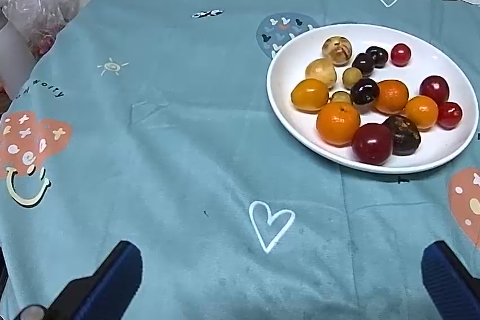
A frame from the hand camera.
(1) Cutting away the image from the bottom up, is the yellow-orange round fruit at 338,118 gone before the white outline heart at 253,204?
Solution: no
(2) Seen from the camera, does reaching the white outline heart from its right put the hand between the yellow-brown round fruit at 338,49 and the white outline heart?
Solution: yes
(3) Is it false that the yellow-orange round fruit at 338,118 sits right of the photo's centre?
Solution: no
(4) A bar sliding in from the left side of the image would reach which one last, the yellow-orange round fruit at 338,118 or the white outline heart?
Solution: the yellow-orange round fruit
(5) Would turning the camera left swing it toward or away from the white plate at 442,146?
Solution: away from
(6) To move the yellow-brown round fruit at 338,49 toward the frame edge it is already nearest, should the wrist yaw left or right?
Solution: left
